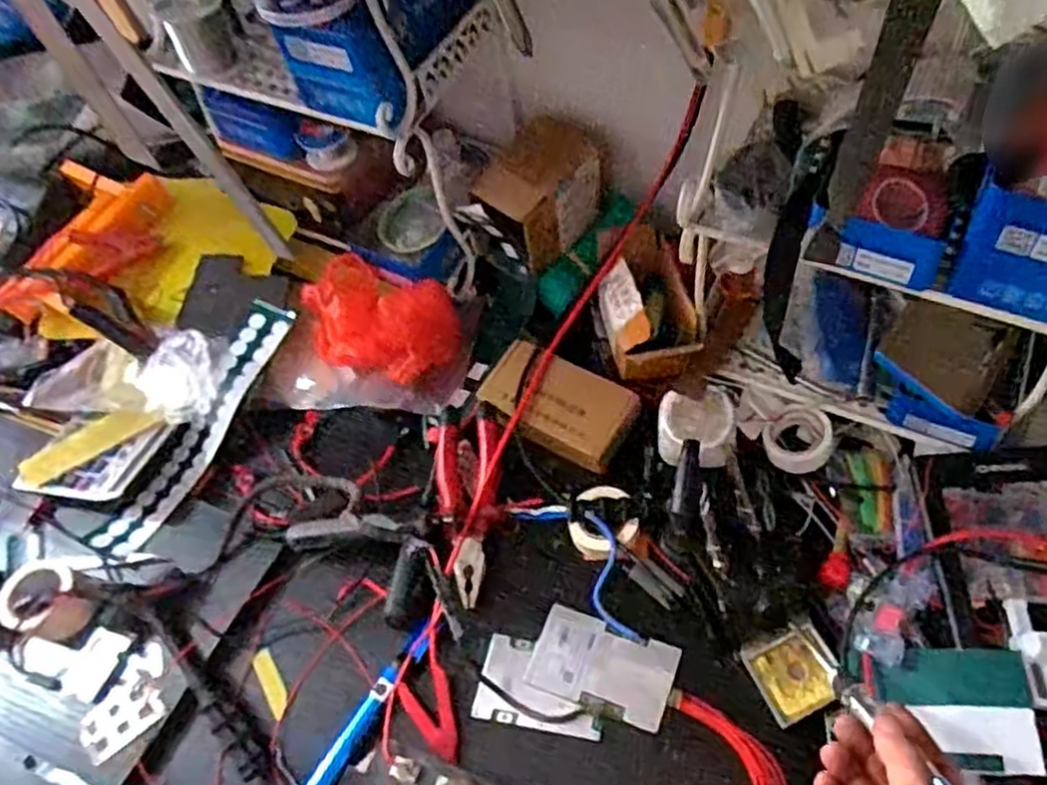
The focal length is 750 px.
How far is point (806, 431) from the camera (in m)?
0.72
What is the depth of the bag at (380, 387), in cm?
80.0
